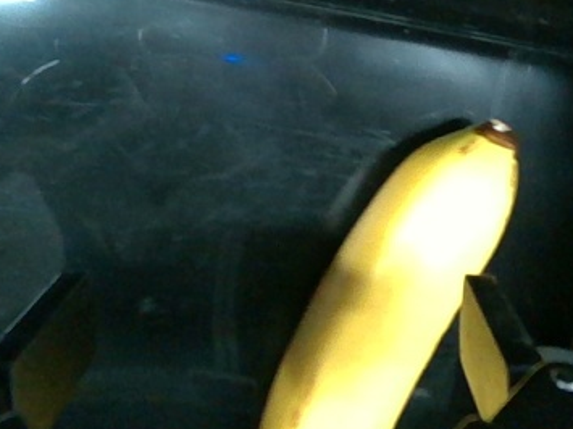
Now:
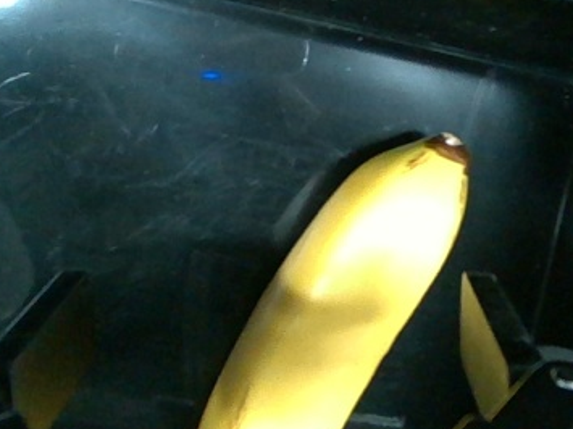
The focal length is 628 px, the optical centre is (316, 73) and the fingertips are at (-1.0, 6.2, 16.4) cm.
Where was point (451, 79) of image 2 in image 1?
[494, 66]
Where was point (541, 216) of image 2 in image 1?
out of view
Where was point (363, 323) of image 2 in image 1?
[421, 304]
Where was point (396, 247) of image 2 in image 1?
[450, 230]
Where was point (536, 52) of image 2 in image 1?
out of view
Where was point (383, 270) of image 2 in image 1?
[438, 253]
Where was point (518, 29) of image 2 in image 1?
[560, 19]
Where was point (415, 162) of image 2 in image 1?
[467, 148]
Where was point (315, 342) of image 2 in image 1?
[378, 323]
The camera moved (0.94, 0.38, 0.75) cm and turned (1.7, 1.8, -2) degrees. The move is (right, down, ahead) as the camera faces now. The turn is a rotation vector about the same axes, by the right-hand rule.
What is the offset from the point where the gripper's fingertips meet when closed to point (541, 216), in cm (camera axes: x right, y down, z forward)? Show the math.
In image 1: out of view, so can't triangulate
Depth by eye ≈ 20.9 cm
Right of the camera = (x − centre x) × depth ÷ focal length = (541 − 316) × 20.9 ÷ 628 = 7.5 cm
Down from the camera = (y − centre y) × depth ÷ focal length = (216 − 73) × 20.9 ÷ 628 = 4.8 cm
Offset = (right, down, depth) − fingertips = (7.5, 4.8, 20.9) − (-1.0, 6.2, 16.4) = (8.5, -1.4, 4.5) cm
Between the fingers? no
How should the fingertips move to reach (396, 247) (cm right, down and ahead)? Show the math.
In image 1: (450, 230)
Lens distortion: small
With the camera's turn undone = (450, 230) rotated by (-1.7, -1.8, 2) degrees = (425, 253)
Shift in x = 425 − 396 = 29 px
Pixels from centre = 425 − 316 = 109 px
Depth = (focal length × move right − pixels from centre × move ahead) ÷ shift = (628 × 0.94 − 109 × 0.75) ÷ 29 = (590.32 − 81.75) ÷ 29 = 508.57 ÷ 29 = 17.5 cm
Right of the camera = (x − centre x) × depth ÷ focal length = (396 − 316) × 17.5 ÷ 628 = 2.2 cm
Down from the camera = (y − centre y) × depth ÷ focal length = (247 − 73) × 17.5 ÷ 628 = 4.8 cm
Offset = (right, down, depth) − fingertips = (2.2, 4.8, 17.5) − (-1.0, 6.2, 16.4) = (3.2, -1.4, 1.1) cm
Between the fingers? maybe
